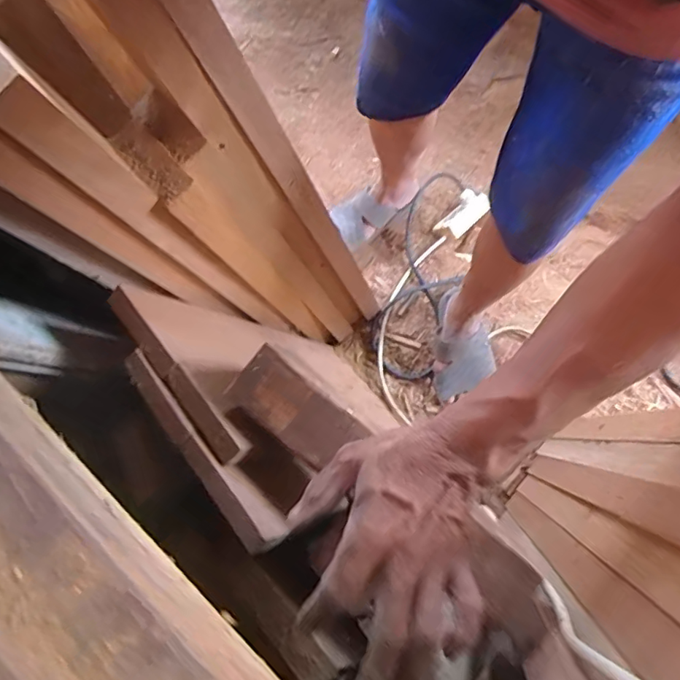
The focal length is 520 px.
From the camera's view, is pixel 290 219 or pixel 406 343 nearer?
pixel 290 219

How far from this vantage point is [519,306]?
1.091 metres

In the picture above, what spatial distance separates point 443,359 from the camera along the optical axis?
3.267 ft

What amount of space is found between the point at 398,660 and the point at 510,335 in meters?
0.828

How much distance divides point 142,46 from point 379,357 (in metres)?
0.709

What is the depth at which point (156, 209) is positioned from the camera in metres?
0.483

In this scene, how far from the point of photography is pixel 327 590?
1.067ft

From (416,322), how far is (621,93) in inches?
23.97

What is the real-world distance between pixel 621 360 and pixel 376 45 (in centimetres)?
49.7

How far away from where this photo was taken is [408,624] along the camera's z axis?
322 mm

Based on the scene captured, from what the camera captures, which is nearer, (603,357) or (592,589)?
(603,357)

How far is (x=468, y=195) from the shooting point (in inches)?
46.80

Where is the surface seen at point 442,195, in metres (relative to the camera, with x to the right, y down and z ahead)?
(0.245, -0.345, 1.237)

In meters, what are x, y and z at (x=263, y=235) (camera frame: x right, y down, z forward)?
(-0.098, -0.133, 0.657)

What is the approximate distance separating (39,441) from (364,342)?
0.846 metres

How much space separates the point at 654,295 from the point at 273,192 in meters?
0.456

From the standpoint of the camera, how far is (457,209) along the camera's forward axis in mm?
1178

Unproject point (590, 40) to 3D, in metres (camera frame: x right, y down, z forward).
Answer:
(0.232, -0.277, 0.478)

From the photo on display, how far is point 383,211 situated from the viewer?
111.2 cm

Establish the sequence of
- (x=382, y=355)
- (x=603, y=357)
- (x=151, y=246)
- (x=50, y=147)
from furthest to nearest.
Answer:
1. (x=382, y=355)
2. (x=151, y=246)
3. (x=50, y=147)
4. (x=603, y=357)

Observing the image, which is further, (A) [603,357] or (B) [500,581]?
(B) [500,581]

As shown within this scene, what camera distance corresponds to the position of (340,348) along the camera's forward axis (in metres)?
1.024

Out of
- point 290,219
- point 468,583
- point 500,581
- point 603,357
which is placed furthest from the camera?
point 290,219
